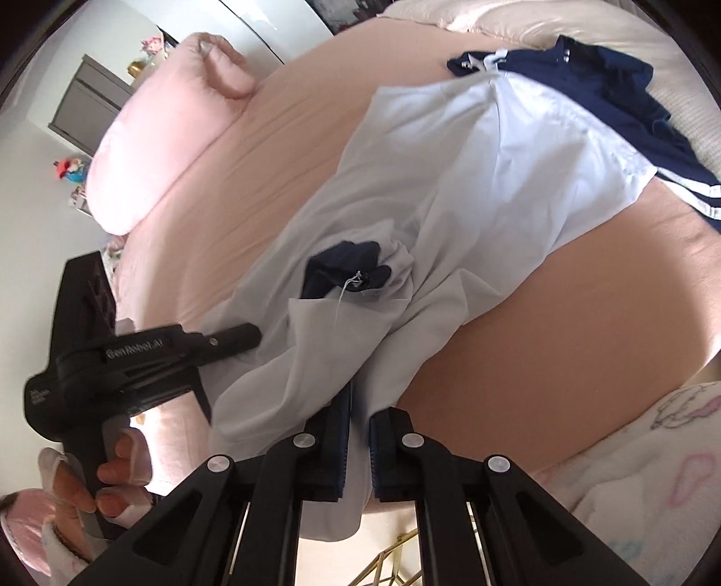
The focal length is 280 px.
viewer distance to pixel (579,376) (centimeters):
11.9
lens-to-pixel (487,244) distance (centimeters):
15.8
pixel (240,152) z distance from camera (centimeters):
47.8
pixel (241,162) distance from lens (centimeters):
45.0
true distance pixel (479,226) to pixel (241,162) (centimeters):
48.0
